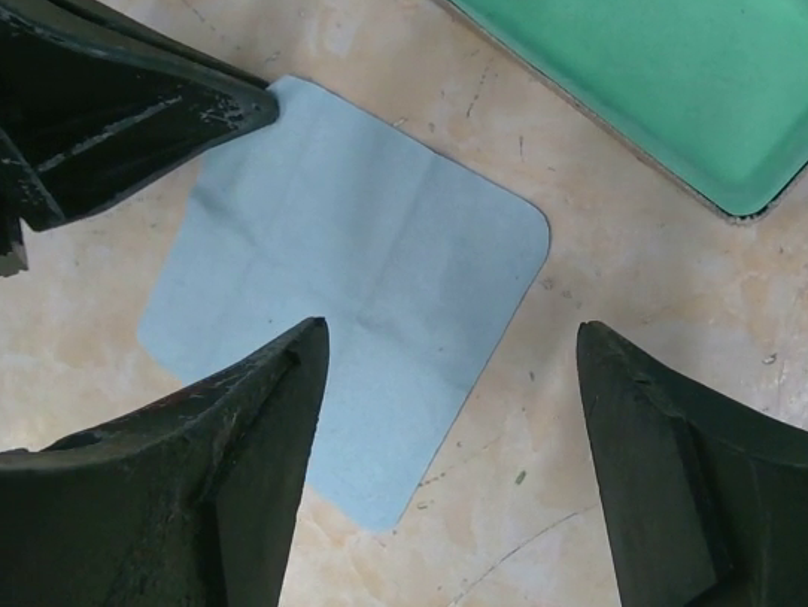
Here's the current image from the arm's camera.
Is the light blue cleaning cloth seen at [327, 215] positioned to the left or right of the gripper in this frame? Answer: Left
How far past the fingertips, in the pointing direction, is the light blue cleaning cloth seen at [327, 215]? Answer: Around 7.1cm
